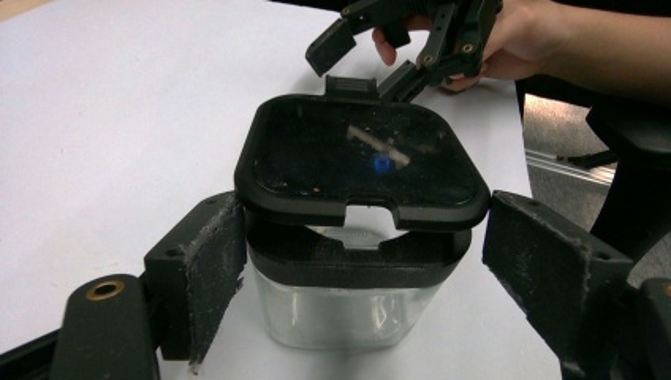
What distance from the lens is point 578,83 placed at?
296 millimetres

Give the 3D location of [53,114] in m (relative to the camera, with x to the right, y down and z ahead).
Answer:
(-0.214, -0.057, 0.258)

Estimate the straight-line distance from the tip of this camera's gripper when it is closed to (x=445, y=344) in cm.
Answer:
9.9

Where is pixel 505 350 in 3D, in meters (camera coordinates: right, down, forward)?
(0.084, 0.080, 0.169)

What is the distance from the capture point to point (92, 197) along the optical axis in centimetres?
21.1

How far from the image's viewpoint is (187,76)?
303 mm

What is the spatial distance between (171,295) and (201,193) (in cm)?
16.3

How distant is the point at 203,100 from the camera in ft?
0.927

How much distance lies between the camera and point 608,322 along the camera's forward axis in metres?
0.067

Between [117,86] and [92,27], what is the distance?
0.119 meters

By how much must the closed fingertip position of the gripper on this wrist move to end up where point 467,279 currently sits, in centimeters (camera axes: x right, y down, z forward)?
(6.5, 4.3, 8.0)

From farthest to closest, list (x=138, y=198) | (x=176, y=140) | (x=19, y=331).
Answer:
(x=176, y=140), (x=138, y=198), (x=19, y=331)

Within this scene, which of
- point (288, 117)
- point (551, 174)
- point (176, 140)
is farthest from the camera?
point (551, 174)

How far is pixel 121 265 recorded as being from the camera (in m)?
0.184

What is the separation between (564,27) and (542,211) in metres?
0.235

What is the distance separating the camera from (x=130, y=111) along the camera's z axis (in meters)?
0.267

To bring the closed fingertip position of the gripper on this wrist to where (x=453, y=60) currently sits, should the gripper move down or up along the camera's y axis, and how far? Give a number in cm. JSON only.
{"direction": "up", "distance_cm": 8.5}

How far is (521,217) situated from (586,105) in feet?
4.683

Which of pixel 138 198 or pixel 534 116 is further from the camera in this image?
pixel 534 116

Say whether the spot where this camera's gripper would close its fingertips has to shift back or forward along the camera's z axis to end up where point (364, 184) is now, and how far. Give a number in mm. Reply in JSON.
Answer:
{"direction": "back", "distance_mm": 24}

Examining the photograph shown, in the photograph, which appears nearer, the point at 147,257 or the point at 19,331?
the point at 147,257

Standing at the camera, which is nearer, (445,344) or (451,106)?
(445,344)

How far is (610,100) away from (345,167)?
13.72 inches

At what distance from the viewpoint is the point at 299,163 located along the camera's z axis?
94 mm

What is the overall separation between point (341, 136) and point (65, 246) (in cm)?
17.7

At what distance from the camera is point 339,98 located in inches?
5.52

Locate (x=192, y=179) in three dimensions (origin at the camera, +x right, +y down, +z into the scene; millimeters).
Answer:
(-95, -7, 226)
